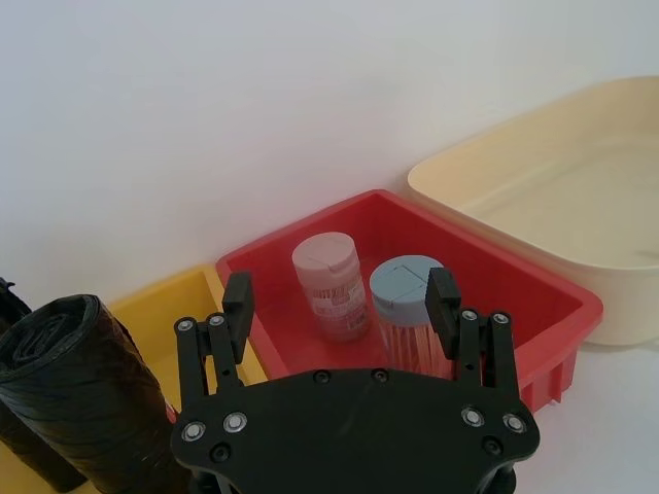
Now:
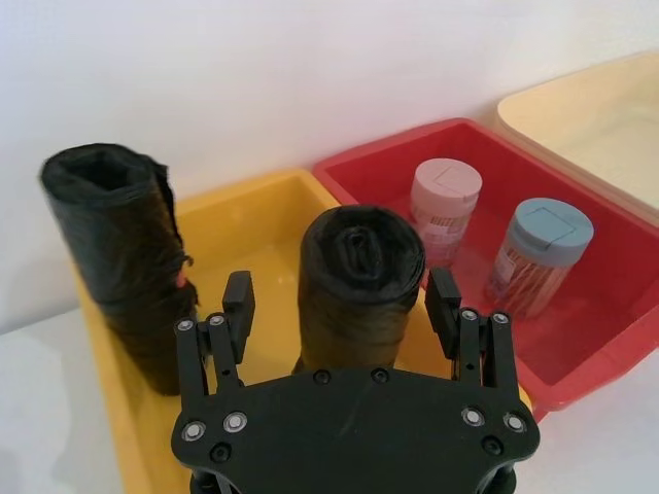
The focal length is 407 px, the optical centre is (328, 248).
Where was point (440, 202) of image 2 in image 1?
[311, 276]
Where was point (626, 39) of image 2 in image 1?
[558, 80]
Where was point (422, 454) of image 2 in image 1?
on the gripper
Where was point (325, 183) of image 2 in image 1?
[223, 275]
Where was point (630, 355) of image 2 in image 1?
hidden
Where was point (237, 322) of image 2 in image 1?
on the gripper
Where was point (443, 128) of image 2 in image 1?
[353, 203]
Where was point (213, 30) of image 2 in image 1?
[78, 171]
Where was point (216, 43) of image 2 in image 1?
[84, 180]
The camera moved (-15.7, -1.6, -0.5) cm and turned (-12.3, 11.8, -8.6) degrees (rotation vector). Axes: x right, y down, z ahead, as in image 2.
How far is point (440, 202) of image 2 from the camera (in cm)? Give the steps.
In image 1: (311, 276)
Lens distortion: small
Corrected for the turn = (311, 276) rotated by (12.3, -11.8, 8.6) degrees = (227, 178)
Shift in x = 227 - 440 = -213 px
Pixels from centre = 227 - 328 = -101 px
Depth = (focal length * move right - pixels from centre * move ahead) / shift = (407 * (-15.7) - (-101) * (-0.5)) / (-213) = (-6389.9 - 50.5) / (-213) = -6440.4 / (-213) = 30.2 cm
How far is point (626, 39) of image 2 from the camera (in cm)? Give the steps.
In image 1: (558, 80)
Lens distortion: small
Corrected for the turn = (558, 80) rotated by (12.3, -11.8, 8.6) degrees = (503, 22)
Shift in x = 503 - 626 = -123 px
Pixels from centre = 503 - 328 = 175 px
Depth = (focal length * move right - pixels from centre * move ahead) / shift = (407 * (-15.7) - 175 * (-0.5)) / (-123) = (-6389.9 - (-87.5)) / (-123) = -6302.4 / (-123) = 51.2 cm
